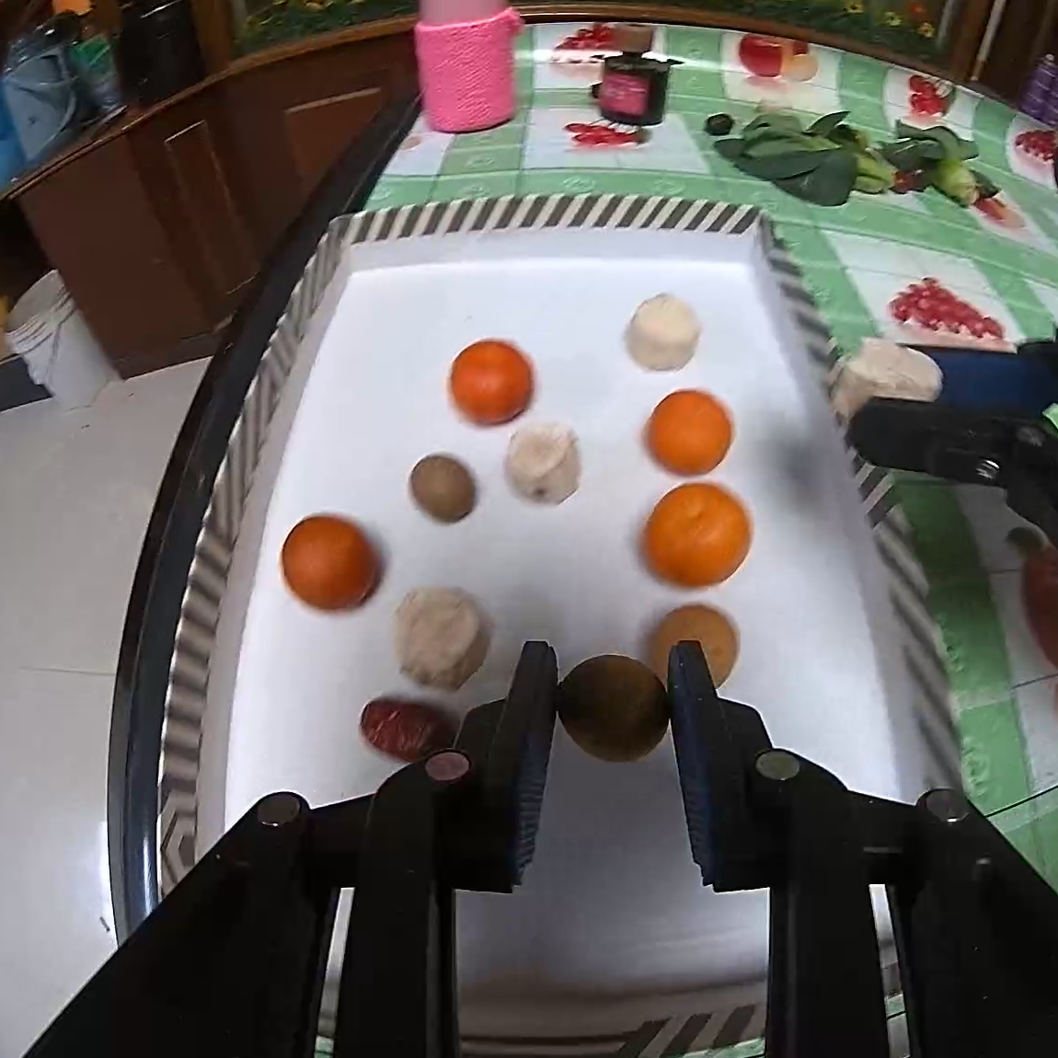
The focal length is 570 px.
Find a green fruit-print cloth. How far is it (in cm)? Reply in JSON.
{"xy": [960, 259], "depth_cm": 32.9}
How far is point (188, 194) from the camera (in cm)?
87.5
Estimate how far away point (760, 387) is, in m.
0.235
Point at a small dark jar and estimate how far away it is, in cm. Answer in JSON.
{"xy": [634, 89], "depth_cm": 36.2}
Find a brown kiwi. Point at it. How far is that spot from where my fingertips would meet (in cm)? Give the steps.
Where the fingertips would meet: at (609, 659), depth ≈ 13.1 cm
Brown kiwi: at (442, 487), depth ≈ 17.9 cm
Forward = object depth - fingertip depth = 17.9 - 13.1 = 4.8 cm
Right of the fingertips ≈ -5.4 cm
Down from the fingertips ≈ -4.3 cm
Distance = √(forward² + right² + down²) = √(4.8² + (-5.4)² + (-4.3)²) = 8.4 cm
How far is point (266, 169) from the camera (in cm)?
98.5
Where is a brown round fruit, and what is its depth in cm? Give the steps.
Location: (613, 707)
Edges: (574, 667), (655, 748)
Size in the image = √((655 - 574)² + (748 - 667)²) = 115 px
Physical size ≈ 2.5 cm
Distance = focal length · physical size / size in the image = 570 · 2.5 / 115 = 12.4 cm
